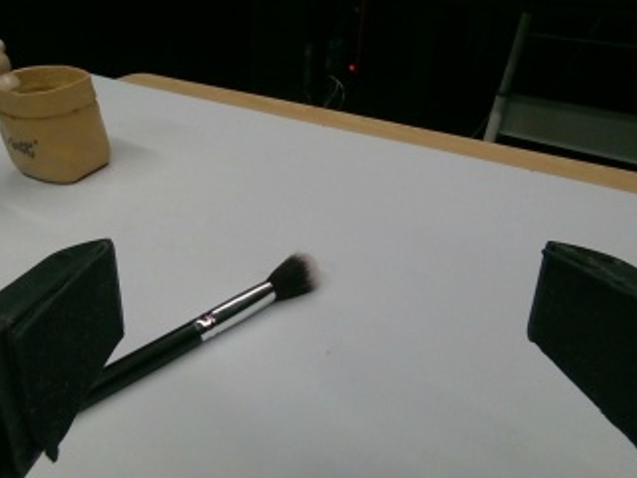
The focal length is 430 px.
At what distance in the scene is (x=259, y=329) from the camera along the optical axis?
8.83 inches

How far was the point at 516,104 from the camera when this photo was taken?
1522 mm

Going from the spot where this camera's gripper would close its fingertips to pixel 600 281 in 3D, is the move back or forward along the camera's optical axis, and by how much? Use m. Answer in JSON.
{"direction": "back", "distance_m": 0.034}

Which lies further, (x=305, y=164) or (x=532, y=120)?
(x=532, y=120)

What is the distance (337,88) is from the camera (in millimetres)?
1910

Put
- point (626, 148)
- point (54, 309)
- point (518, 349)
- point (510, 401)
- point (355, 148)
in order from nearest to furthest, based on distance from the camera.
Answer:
1. point (54, 309)
2. point (510, 401)
3. point (518, 349)
4. point (355, 148)
5. point (626, 148)

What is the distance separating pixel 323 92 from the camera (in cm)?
187.3

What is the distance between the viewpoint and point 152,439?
0.568 ft

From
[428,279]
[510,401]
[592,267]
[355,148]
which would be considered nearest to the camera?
[592,267]

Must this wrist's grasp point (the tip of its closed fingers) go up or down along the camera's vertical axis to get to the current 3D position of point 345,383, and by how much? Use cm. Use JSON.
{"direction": "down", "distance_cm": 6.0}

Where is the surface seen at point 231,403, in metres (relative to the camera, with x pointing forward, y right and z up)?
(0.189, -0.038, -0.073)

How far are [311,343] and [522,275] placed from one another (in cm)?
13.8

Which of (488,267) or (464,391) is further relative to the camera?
(488,267)

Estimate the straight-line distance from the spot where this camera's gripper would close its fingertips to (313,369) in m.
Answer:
0.108

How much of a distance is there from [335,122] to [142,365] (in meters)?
0.384

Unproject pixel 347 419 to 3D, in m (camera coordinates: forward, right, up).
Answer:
(0.185, 0.012, -0.077)

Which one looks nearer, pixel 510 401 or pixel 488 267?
pixel 510 401

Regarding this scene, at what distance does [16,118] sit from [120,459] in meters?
0.274

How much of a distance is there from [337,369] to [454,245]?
0.423 ft

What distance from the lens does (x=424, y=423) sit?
0.185 m

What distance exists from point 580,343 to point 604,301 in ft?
0.034

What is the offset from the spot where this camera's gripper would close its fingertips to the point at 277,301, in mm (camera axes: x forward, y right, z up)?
(127, -23, -28)

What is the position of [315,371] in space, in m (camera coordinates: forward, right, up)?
(0.204, -0.002, -0.062)

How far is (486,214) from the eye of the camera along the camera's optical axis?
1.058 feet

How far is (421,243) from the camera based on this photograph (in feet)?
0.951

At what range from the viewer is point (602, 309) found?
7.8 centimetres

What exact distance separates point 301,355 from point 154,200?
0.611 ft
